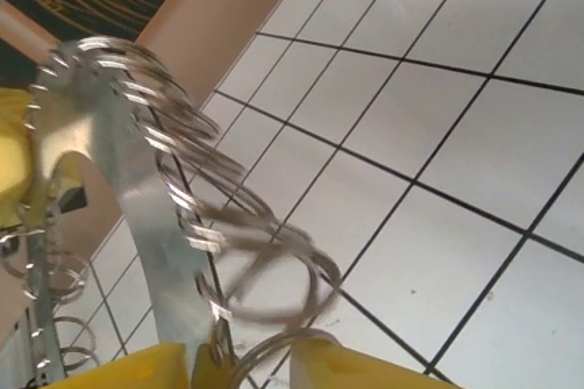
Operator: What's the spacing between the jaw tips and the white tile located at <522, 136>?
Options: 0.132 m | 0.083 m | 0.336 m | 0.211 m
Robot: 0.336 m
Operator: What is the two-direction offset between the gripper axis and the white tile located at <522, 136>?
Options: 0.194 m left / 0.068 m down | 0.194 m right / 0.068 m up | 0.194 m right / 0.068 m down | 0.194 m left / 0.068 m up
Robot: 0.194 m right / 0.068 m down
